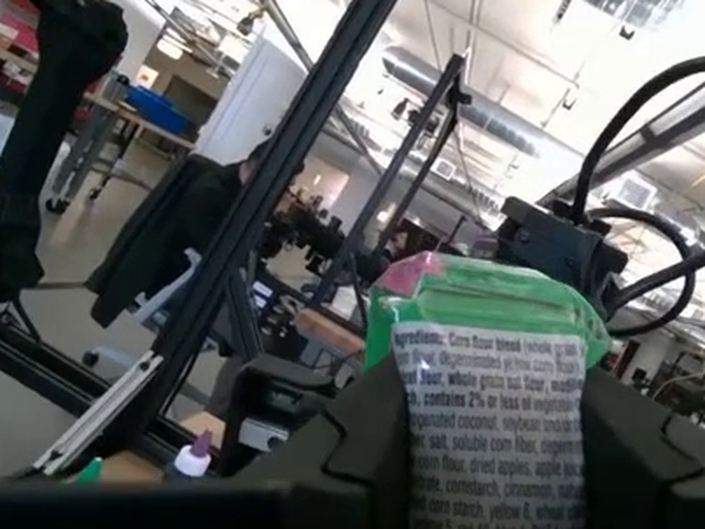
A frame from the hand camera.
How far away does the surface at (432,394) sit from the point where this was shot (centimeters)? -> 8.3 centimeters
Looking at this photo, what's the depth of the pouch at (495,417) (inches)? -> 3.2 inches
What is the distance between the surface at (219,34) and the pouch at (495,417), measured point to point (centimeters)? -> 571.2 centimeters
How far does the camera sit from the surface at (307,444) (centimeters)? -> 6.8 centimeters
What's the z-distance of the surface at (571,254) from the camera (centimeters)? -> 24.7 centimeters
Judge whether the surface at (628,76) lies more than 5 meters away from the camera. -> no
